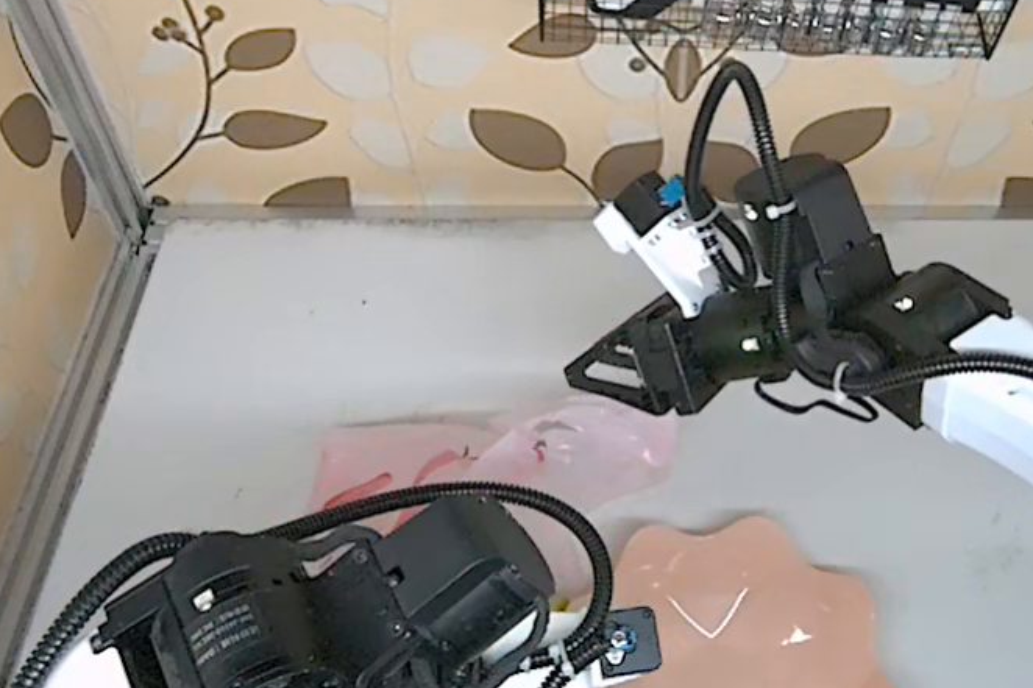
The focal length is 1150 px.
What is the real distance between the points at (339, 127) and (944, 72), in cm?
61.1
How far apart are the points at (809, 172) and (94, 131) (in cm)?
82.5
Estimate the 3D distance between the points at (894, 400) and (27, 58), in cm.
88.8
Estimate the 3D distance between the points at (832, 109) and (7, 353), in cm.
81.7
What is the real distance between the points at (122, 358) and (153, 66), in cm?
28.7
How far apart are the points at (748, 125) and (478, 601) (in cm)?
29.7
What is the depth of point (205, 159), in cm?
121.8
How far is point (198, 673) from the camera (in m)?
0.416
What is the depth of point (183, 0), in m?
1.071
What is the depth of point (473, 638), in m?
0.483
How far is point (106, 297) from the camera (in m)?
1.228
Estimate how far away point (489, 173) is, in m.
1.212
